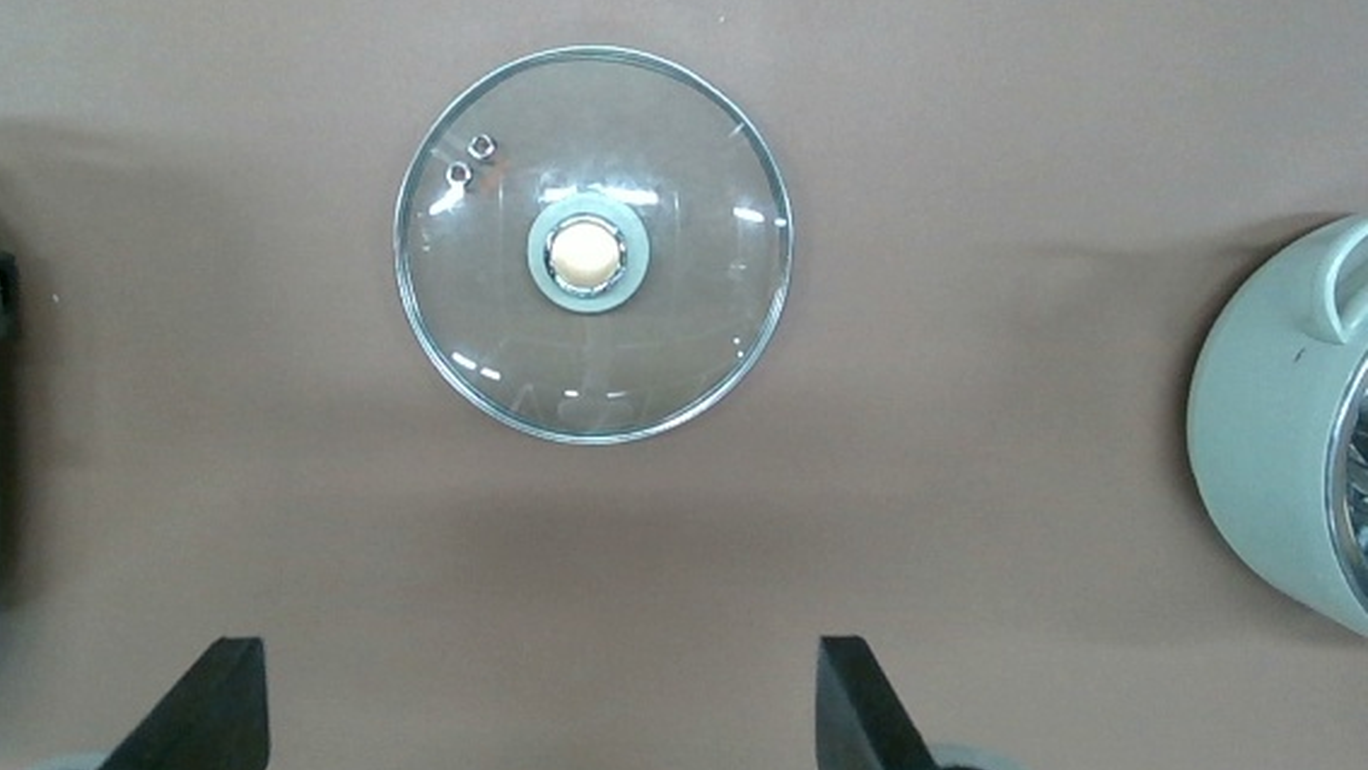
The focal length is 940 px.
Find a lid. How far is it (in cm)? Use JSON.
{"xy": [599, 228], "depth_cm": 51.6}
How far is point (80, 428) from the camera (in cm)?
58.8
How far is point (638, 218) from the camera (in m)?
0.535
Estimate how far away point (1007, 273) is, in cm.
56.5
